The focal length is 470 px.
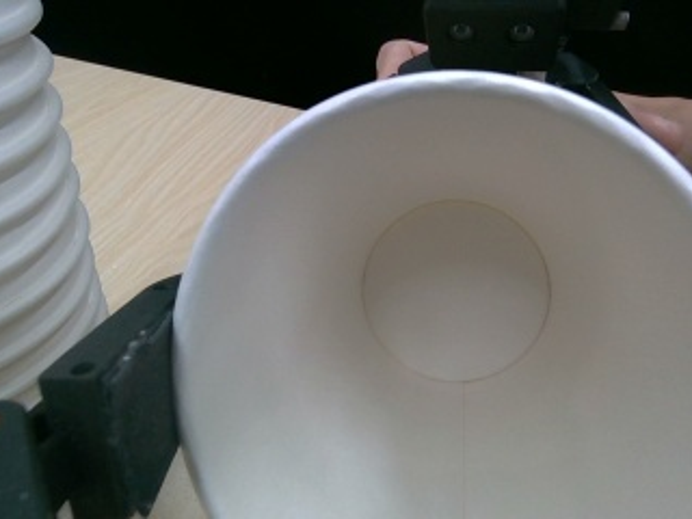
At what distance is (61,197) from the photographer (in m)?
0.128

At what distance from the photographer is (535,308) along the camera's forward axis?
0.101m

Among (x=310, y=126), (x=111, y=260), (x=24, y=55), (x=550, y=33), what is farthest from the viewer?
(x=111, y=260)

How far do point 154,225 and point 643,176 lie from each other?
319mm

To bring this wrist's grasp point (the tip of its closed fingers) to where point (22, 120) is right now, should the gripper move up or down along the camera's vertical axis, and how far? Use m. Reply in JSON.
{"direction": "up", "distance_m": 0.039}

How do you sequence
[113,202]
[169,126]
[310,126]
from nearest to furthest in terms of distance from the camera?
[310,126] → [113,202] → [169,126]

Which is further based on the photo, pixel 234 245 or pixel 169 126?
pixel 169 126

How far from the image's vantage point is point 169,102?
486mm

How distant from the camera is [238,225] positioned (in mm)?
69

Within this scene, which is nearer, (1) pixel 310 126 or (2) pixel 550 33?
(1) pixel 310 126

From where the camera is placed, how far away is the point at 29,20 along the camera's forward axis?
105mm

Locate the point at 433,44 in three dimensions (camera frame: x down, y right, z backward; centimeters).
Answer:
(-7.1, 2.9, -15.3)

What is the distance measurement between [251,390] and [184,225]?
27.1 cm

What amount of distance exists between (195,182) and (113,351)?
33.4cm

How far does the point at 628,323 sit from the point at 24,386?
146 mm

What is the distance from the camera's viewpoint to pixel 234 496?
7.3cm

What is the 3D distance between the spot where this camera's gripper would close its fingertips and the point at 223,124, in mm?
399

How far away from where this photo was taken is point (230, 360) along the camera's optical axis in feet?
0.255

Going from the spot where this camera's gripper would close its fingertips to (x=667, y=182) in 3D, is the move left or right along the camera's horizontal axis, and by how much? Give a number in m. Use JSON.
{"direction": "right", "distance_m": 0.022}

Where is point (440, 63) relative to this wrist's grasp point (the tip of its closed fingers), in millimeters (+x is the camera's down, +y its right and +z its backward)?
(-75, 16, -46)

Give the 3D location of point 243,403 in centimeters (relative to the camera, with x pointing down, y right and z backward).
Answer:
(2.4, -1.7, -7.9)

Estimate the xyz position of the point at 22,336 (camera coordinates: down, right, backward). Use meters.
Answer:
(0.020, -0.083, -0.125)

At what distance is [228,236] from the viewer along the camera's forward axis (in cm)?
6.9

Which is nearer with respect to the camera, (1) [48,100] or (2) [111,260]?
(1) [48,100]

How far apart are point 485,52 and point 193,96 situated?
0.421 metres

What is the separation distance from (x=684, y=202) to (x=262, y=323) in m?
0.064

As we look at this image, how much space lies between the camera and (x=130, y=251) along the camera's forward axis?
30.4cm
